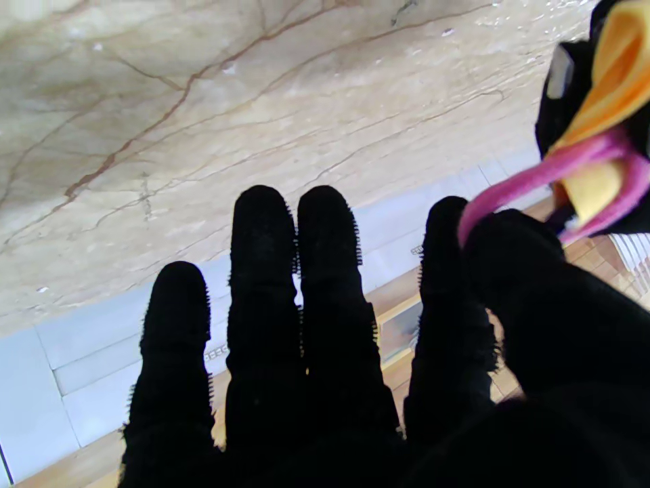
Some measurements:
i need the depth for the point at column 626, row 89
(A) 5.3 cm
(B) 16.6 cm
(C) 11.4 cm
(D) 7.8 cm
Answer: D
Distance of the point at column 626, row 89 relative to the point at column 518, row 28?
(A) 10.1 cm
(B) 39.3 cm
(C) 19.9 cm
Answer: C
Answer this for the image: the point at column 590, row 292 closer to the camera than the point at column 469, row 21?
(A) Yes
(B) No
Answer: A
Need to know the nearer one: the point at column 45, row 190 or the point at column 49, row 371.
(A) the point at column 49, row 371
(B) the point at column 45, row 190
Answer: B
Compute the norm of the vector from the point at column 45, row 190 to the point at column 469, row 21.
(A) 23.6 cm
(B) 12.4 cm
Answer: A
